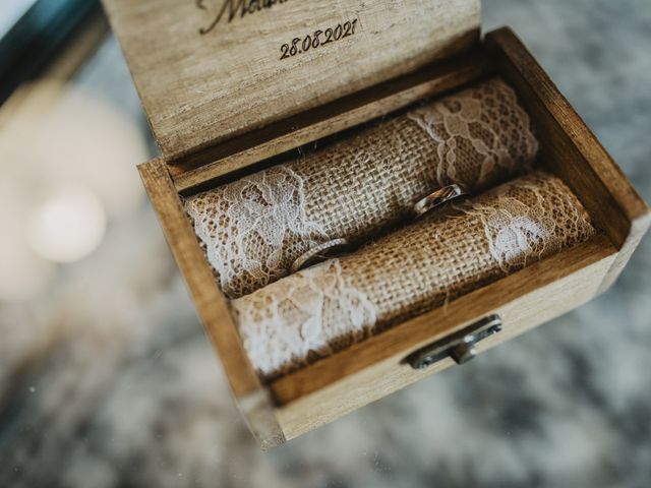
How long is the silver wedding ring located at (317,253) in reality? A rough figure will do. Answer in a sentence.
=> It's 2 centimetres long.
How long is the metal clasp latch at its longest point? A rough figure will do. Tell me briefly.
=> 3 centimetres.
What's the as-the-crow-flies distance from the silver wedding ring located at (317,253) to the burlap fabric roll located at (409,270)? A rough figure will do. Tell me briefly.
=> Just about 3 centimetres.
